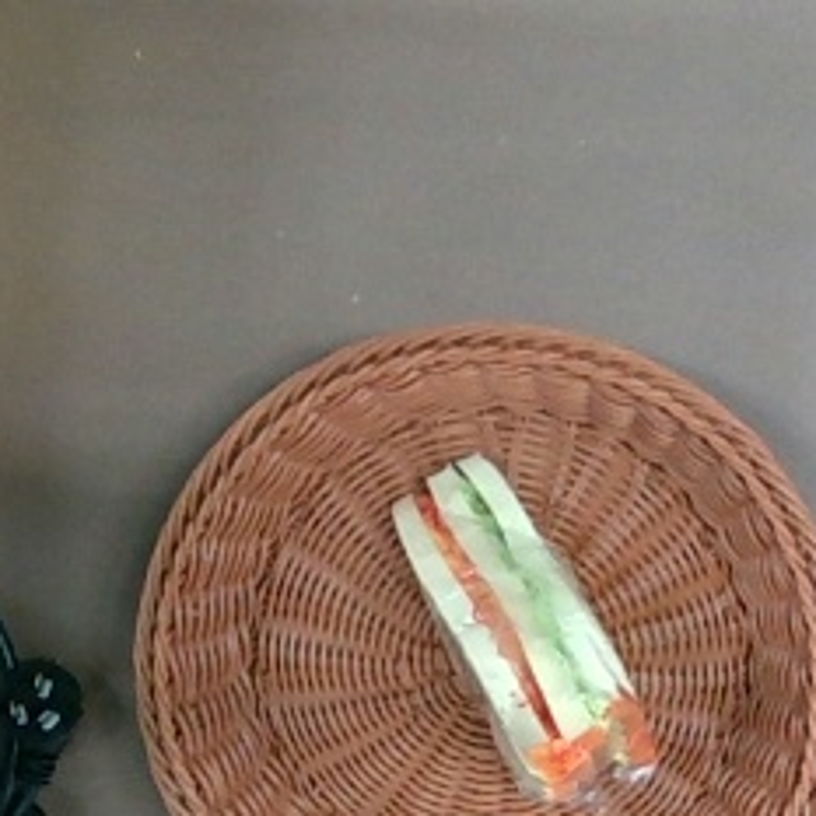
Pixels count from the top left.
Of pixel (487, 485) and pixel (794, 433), pixel (794, 433) is lower.
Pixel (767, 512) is 5.3 centimeters above the table.
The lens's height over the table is 59.4 centimeters.
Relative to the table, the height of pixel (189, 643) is 3.9 centimeters.
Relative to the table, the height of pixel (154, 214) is 0.0 centimeters.
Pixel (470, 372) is 3.7 centimeters above the table.
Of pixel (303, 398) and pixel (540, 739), pixel (540, 739) is higher.
